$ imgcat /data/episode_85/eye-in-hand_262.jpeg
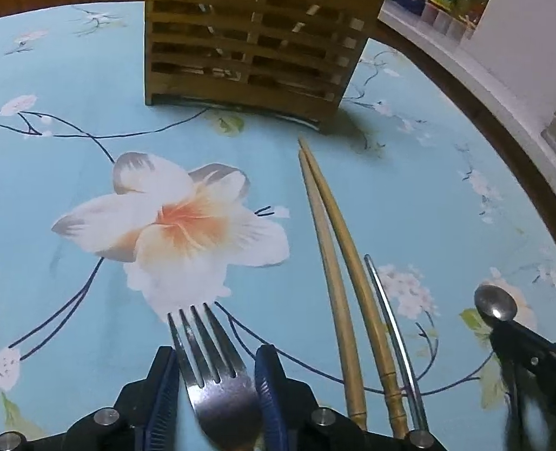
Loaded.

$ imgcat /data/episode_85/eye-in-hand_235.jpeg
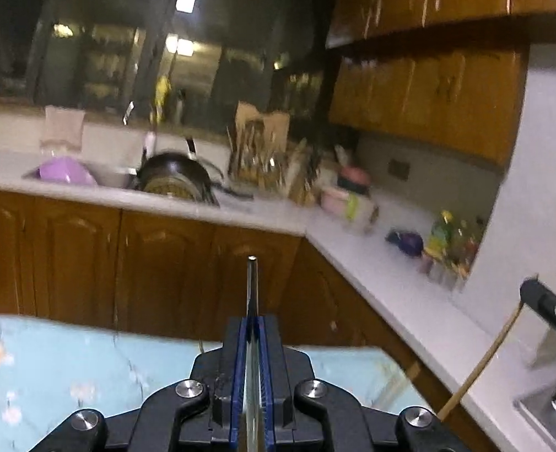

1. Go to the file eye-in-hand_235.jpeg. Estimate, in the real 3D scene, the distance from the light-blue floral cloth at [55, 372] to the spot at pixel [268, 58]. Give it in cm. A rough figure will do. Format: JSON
{"answer_cm": 183}
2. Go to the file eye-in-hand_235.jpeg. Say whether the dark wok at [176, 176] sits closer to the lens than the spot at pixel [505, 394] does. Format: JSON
{"answer": false}
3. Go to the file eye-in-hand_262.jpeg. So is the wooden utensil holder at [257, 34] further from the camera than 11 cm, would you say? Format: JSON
{"answer": true}
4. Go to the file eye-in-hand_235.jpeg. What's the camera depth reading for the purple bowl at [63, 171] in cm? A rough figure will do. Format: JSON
{"answer_cm": 116}
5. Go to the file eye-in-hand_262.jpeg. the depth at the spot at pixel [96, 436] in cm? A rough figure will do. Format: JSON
{"answer_cm": 6}
